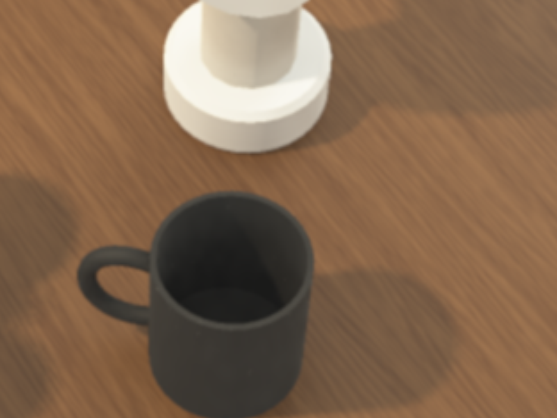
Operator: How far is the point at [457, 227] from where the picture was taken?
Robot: 116.1 cm or so.
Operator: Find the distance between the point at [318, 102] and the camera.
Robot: 117.7 cm or so.
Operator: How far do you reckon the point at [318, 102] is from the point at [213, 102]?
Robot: About 6.0 cm.
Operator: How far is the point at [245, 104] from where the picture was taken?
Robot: Roughly 115.5 cm from the viewpoint.
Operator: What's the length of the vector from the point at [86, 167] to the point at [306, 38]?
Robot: Straight line: 13.6 cm.
